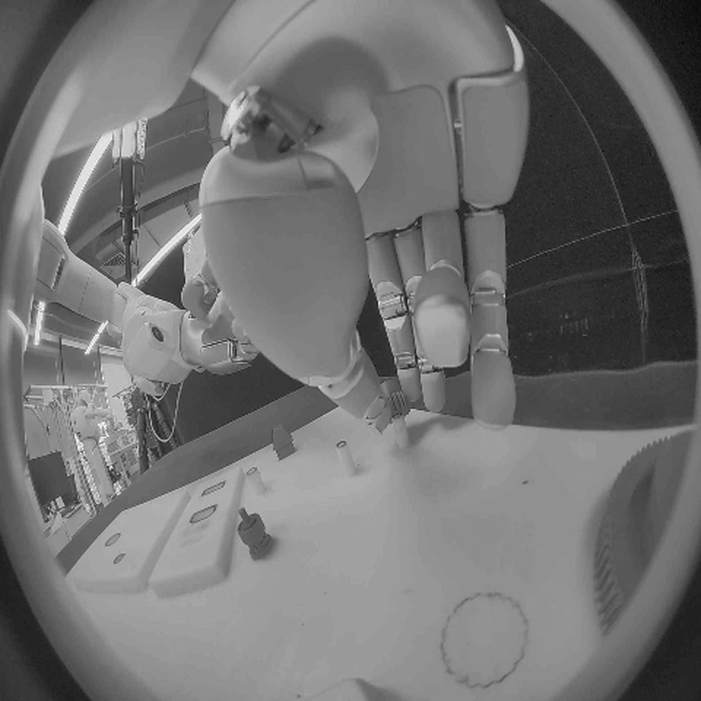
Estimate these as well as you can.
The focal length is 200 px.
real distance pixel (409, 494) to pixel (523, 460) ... 5.9 centimetres
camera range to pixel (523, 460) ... 6.8 centimetres
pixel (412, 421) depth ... 16.0 centimetres
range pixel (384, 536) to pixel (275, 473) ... 12.4 centimetres
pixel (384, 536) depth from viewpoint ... 7.0 centimetres
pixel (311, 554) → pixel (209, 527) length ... 7.8 centimetres
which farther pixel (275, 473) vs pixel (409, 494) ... Pixel (275, 473)
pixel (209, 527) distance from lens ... 8.6 centimetres
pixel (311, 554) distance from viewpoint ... 7.1 centimetres
